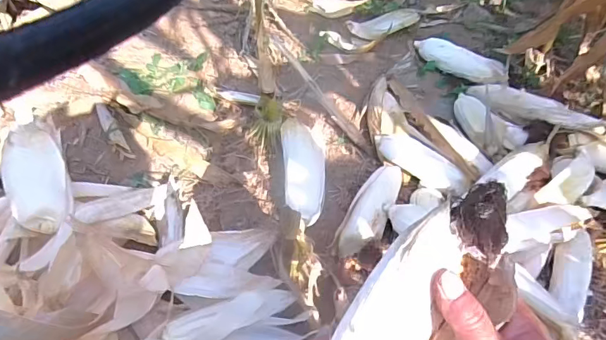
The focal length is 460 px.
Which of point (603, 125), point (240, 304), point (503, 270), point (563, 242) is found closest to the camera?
point (503, 270)

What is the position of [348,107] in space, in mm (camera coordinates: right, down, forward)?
(97, -135, 984)

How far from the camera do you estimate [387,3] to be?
1198 mm

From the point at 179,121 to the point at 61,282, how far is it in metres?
0.446

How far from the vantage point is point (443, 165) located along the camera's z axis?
87.5 centimetres

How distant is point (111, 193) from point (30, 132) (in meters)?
0.155

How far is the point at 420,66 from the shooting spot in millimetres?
1105

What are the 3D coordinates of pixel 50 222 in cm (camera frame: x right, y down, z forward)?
(-36.8, 7.6, 67.1)

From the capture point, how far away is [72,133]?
3.061 ft

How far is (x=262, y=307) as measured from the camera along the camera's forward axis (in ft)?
2.391

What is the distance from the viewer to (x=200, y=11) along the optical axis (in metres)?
1.160

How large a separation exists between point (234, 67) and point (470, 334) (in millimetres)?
920

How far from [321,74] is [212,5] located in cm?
35.7

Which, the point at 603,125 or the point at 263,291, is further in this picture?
the point at 603,125

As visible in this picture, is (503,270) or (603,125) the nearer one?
(503,270)

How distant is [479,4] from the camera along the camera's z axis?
1213 mm

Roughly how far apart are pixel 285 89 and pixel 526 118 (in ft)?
1.697

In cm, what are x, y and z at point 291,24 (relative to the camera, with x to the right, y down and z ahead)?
(-2.9, -37.6, 119.1)

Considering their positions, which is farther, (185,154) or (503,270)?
(185,154)

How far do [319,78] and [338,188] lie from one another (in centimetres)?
29.0

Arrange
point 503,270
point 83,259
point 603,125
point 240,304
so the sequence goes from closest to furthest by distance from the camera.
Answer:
point 503,270
point 83,259
point 240,304
point 603,125

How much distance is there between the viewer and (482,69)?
40.30 inches

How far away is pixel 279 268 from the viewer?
75.6 centimetres
